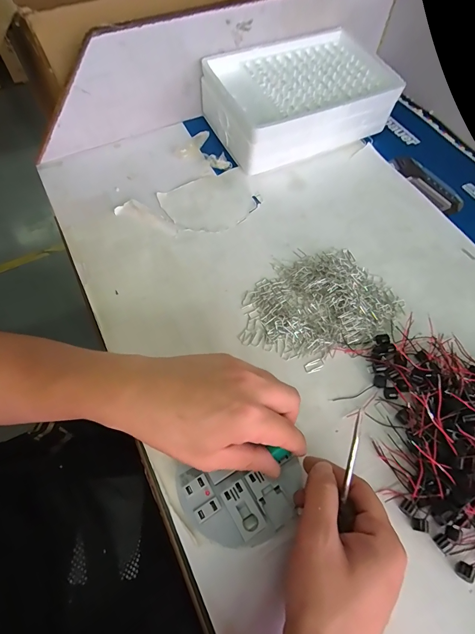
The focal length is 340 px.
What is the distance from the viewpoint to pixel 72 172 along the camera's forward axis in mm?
468

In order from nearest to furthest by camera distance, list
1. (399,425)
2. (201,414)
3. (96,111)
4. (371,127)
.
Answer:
(201,414)
(399,425)
(96,111)
(371,127)

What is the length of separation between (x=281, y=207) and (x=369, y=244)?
12.3 centimetres

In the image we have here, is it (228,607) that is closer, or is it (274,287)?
(228,607)

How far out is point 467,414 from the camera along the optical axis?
0.298m

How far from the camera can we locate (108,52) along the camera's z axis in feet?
1.323

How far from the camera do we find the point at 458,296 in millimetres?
391

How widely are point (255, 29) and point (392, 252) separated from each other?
0.363 meters

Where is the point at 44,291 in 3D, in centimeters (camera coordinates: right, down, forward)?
(-73.9, -9.8, 130.8)

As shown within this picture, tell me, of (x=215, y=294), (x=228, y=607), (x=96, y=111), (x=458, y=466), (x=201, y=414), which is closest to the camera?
(x=201, y=414)

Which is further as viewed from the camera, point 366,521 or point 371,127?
point 371,127

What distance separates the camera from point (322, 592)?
0.198 metres

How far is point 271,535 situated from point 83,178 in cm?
47.6

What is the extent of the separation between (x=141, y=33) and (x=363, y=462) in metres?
0.530

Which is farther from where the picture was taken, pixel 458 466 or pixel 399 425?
pixel 399 425

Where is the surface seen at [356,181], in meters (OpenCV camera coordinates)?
(0.167, -0.190, 0.481)

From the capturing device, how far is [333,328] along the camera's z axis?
14.16 inches

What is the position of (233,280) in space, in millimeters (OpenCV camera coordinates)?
(-5, -42, 396)

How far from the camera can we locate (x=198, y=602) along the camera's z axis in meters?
0.261

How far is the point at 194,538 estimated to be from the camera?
10.83 inches

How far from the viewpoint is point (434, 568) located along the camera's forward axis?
26.9cm

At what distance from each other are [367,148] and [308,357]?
351 millimetres

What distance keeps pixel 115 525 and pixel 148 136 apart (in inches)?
20.34
